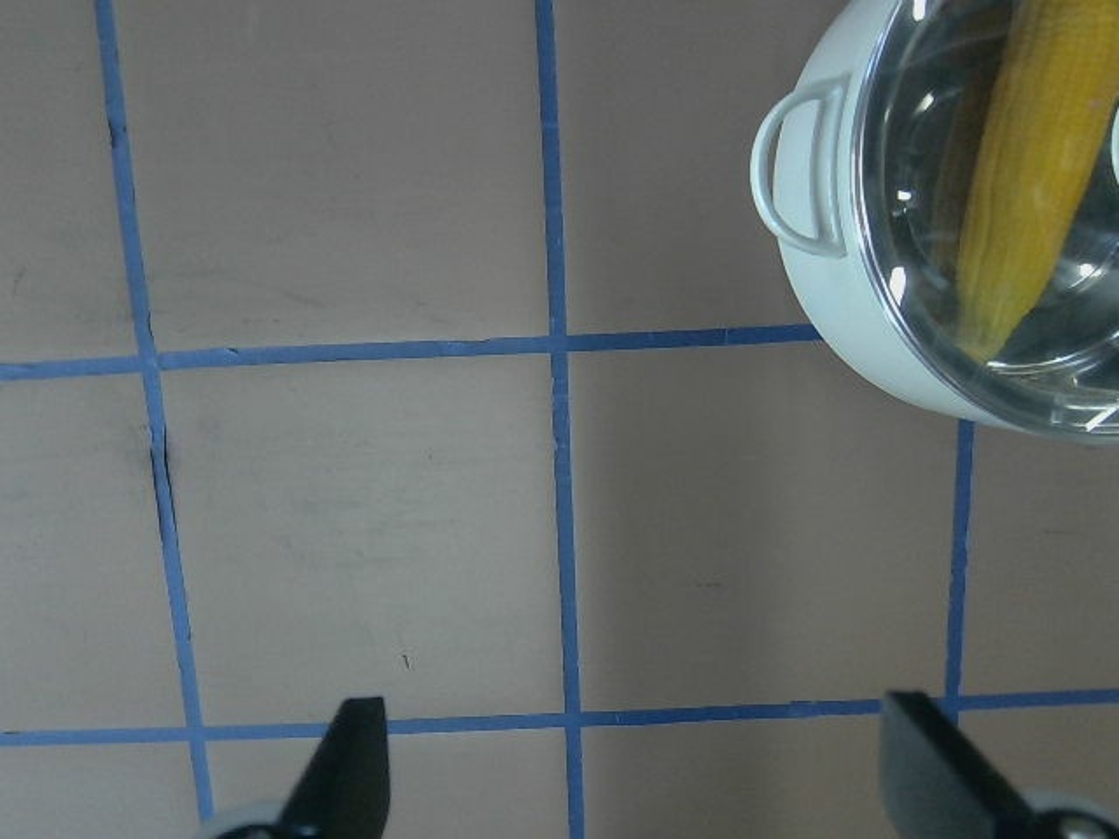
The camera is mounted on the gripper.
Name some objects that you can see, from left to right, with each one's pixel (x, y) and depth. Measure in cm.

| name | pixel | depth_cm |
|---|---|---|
| white pot | [806, 168] | 35.8 |
| clear glass lid | [986, 158] | 38.5 |
| yellow corn cob | [1055, 97] | 36.2 |

